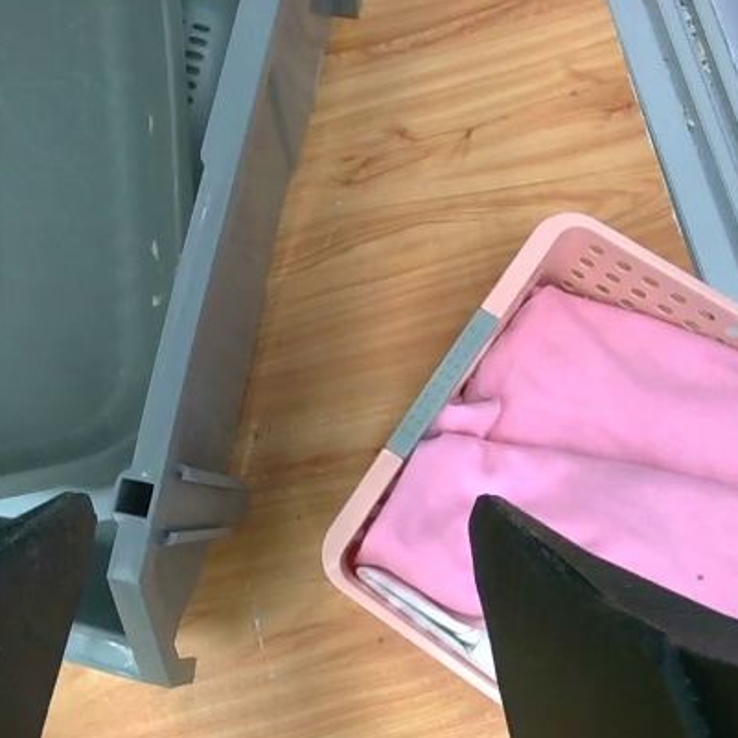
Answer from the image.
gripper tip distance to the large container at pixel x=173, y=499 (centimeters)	12.7
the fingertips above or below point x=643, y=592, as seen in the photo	above
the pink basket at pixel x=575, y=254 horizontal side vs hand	right
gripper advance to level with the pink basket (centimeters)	21.6
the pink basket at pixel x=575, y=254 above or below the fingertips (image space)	above
